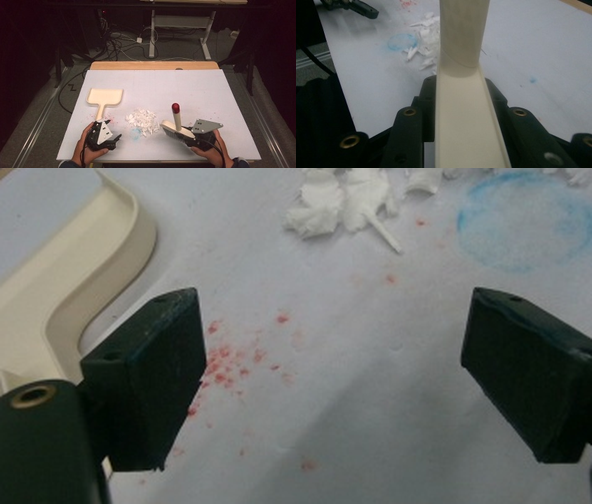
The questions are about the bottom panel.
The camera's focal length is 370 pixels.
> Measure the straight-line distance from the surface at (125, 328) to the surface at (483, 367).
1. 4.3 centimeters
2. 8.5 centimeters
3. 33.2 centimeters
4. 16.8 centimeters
2. 8.5 centimeters
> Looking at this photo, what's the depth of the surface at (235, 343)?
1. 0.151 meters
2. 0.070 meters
1. 0.151 meters
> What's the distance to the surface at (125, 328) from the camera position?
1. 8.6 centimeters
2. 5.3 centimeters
1. 8.6 centimeters
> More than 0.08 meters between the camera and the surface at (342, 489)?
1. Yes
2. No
1. Yes
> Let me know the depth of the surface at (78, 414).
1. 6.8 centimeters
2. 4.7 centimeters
1. 6.8 centimeters
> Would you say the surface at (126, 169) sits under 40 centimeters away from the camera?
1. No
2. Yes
2. Yes
